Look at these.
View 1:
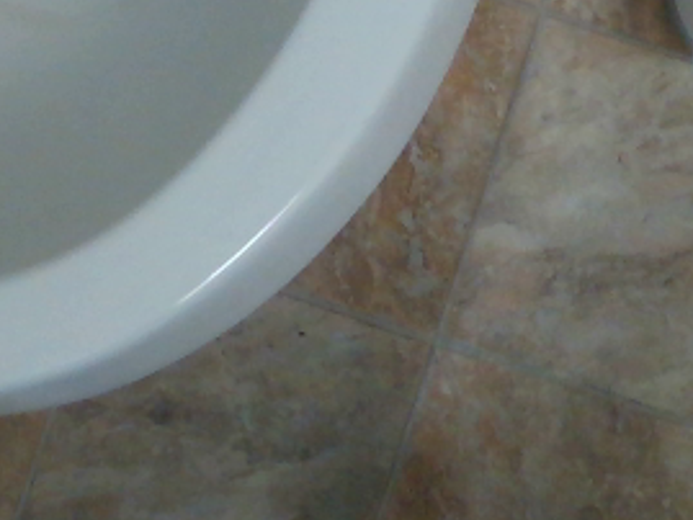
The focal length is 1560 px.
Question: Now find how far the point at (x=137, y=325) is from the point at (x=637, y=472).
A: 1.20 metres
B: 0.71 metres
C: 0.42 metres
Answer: C

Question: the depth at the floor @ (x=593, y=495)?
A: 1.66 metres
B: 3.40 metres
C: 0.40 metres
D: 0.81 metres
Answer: D

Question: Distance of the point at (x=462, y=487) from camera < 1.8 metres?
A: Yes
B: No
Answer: A

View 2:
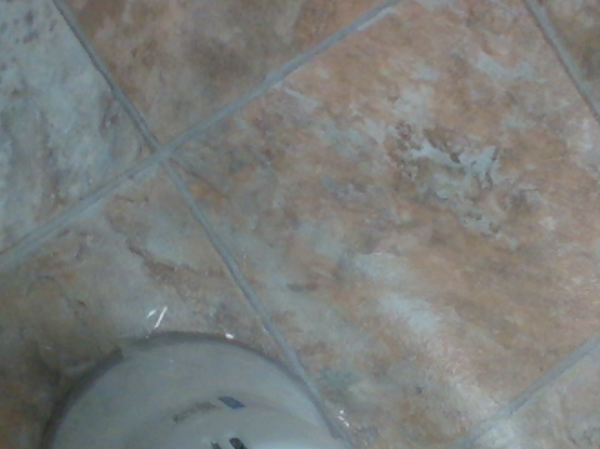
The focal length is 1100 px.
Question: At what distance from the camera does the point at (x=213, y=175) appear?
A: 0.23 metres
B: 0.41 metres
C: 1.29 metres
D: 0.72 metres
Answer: B

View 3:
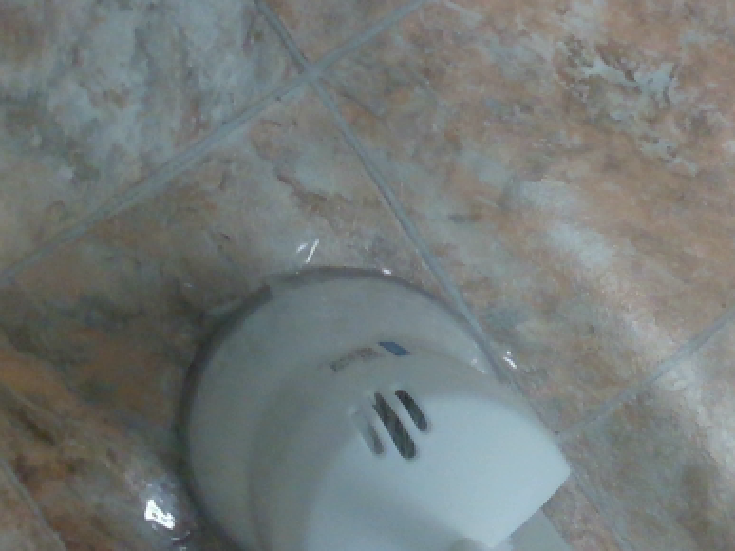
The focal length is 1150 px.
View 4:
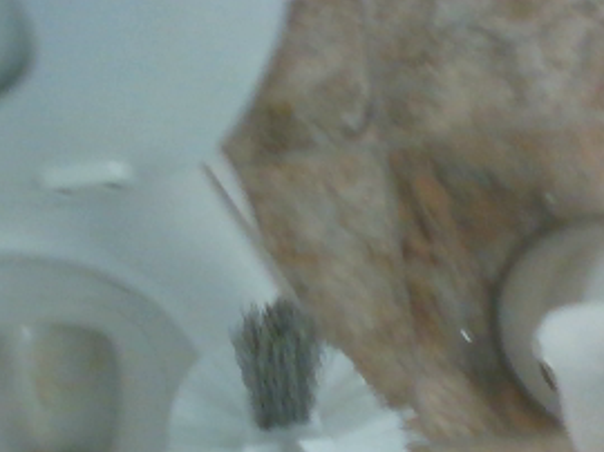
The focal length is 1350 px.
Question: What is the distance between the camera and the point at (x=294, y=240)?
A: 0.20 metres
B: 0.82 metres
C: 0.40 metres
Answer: B

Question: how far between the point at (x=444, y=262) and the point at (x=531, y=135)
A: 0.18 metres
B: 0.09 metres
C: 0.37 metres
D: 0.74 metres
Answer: B

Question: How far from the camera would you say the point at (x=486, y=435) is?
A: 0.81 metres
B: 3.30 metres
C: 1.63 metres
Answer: A

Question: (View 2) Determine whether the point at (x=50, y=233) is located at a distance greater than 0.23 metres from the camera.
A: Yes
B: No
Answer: A

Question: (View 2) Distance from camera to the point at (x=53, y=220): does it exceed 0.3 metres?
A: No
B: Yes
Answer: B

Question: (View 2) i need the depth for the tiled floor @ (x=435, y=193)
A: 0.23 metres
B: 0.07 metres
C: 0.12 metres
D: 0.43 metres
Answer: D

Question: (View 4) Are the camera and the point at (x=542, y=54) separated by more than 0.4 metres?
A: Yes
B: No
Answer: A

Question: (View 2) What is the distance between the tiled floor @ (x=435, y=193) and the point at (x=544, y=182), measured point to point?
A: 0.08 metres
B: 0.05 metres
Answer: B

